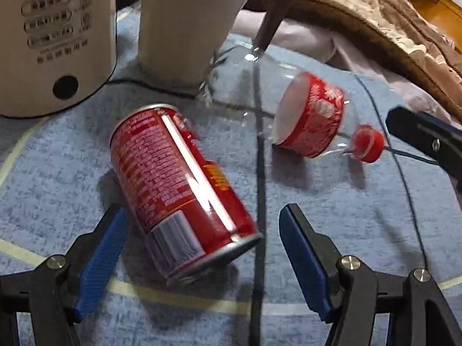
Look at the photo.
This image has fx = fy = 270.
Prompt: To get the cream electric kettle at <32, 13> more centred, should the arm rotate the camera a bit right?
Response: no

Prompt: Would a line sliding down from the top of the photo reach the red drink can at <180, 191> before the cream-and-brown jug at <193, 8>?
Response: no

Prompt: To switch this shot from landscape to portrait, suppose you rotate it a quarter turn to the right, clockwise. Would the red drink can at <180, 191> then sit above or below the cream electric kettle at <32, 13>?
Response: below

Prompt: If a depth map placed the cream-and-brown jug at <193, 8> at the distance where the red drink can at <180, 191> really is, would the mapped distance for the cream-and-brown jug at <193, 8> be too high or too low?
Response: too low

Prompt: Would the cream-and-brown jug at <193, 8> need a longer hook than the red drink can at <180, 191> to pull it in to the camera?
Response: yes

